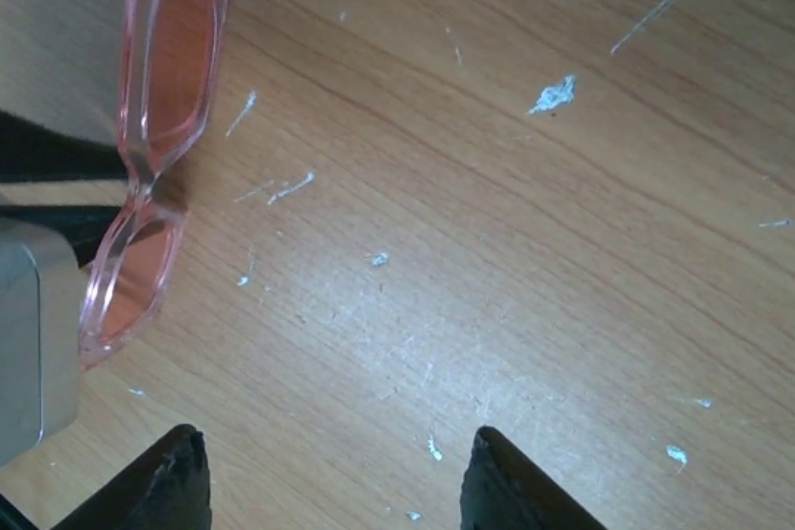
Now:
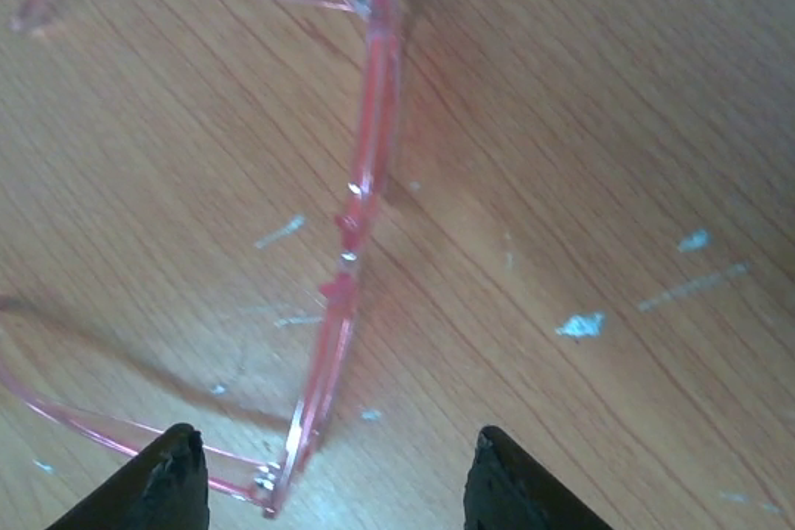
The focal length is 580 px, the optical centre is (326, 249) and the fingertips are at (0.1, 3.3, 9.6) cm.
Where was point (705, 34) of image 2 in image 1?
out of view
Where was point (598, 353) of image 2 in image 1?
[579, 119]
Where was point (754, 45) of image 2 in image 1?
out of view
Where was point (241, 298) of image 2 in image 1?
[232, 191]
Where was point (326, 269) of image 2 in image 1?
[291, 133]
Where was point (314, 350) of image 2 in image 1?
[308, 215]
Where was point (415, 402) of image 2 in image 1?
[414, 232]
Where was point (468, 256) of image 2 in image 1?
[416, 67]
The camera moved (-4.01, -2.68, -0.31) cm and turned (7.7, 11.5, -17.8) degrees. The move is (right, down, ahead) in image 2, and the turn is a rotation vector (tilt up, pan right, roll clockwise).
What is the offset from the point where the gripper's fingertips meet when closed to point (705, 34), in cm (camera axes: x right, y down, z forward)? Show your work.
Match in image 1: out of view, so can't triangulate
Depth by eye ≈ 15.7 cm
Right of the camera ≈ 10.4 cm
Down from the camera ≈ -5.9 cm
Offset = (right, down, depth) - fingertips = (10.4, -5.9, 15.7) - (0.1, 3.3, 9.6) = (10.3, -9.2, 6.1) cm
Is that point where the fingertips would close? no
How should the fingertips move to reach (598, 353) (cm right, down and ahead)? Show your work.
Match in image 1: (579, 119)
Lens distortion: small
Corrected for the turn = (579, 119) rotated by (-7.7, -11.5, 17.8) degrees = (463, 263)
Parallax in x = 463 - 598 = -135 px
Pixels from centre = 463 - 326 = 137 px
Depth = (focal length × move right - pixels from centre × move ahead) / parallax = (580 × (-4.01) - 137 × (-0.31)) / (-135) = (-2325.8 - (-42.47)) / (-135) = -2283.33 / (-135) = 16.9 cm
Right of the camera = (x - centre x) × depth / focal length = (598 - 326) × 16.9 / 580 = 7.9 cm
Down from the camera = (y - centre y) × depth / focal length = (353 - 249) × 16.9 / 580 = 3.0 cm
Offset = (right, down, depth) - fingertips = (7.9, 3.0, 16.9) - (0.1, 3.3, 9.6) = (7.8, -0.3, 7.3) cm
Is that point where the fingertips would close? no
